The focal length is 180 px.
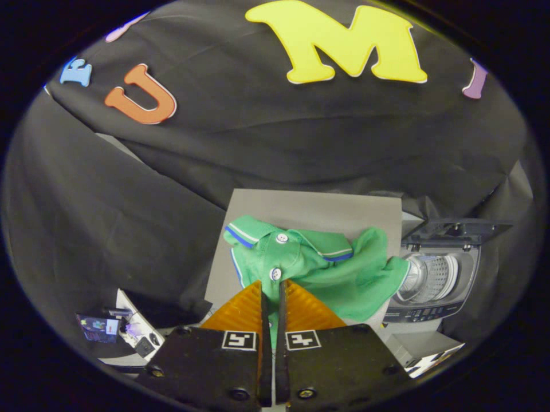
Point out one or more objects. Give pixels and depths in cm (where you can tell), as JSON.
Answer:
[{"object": "washer", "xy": [433, 280]}, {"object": "crumpled green shirt", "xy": [327, 269]}, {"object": "grey table", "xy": [305, 209], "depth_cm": 35.2}]

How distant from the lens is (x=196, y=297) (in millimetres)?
1327

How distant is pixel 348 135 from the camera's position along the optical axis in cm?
56.1

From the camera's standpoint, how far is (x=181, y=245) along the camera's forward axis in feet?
3.566

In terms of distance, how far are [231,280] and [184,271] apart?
1066 mm

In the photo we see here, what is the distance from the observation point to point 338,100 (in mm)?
407

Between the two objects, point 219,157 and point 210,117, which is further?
point 219,157

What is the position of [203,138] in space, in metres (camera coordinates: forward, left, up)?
(0.665, 0.290, 0.315)

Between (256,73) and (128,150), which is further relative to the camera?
(128,150)

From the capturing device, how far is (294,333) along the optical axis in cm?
6.7

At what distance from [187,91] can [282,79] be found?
282 millimetres

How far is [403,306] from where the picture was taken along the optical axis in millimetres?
344

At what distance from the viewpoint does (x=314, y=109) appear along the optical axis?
0.464 m

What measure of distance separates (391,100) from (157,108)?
0.740m

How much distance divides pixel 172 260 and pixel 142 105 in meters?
1.067

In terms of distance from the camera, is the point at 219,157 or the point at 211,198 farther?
the point at 211,198

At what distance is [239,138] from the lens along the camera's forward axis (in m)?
0.665

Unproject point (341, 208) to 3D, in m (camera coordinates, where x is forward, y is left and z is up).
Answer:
(0.329, -0.123, -0.005)
